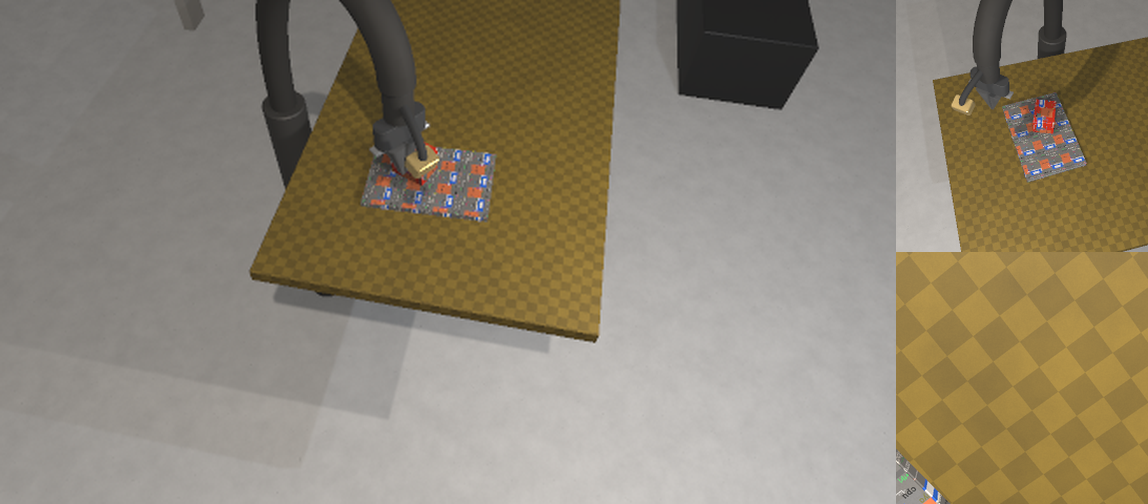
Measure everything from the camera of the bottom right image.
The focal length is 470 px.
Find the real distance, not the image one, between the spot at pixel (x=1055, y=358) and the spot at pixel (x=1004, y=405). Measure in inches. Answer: 1.5 in
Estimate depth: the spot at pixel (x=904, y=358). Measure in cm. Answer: 24.9 cm
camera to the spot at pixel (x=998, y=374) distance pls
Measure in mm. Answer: 257 mm
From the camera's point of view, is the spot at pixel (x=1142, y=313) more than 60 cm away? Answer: Nope
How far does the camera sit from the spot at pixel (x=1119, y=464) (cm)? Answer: 27.9 cm
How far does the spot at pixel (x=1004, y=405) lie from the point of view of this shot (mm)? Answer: 262 mm
